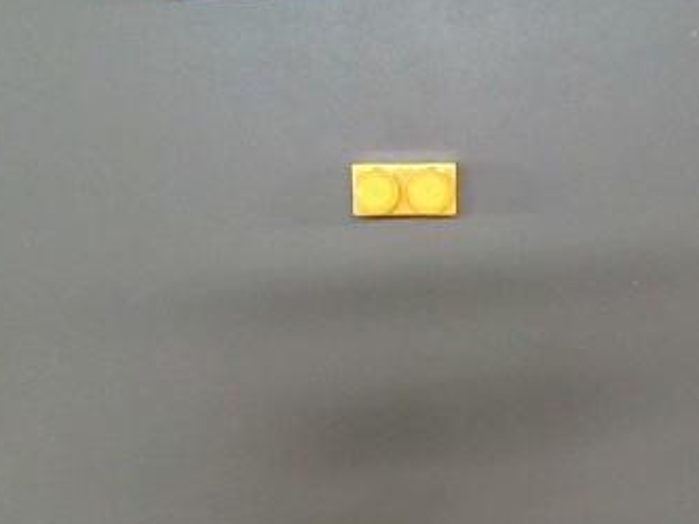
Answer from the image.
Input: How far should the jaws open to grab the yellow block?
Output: 3.2 centimeters.
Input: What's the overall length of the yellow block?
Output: 6.0 centimeters.
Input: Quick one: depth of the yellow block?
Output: 48.5 centimeters.
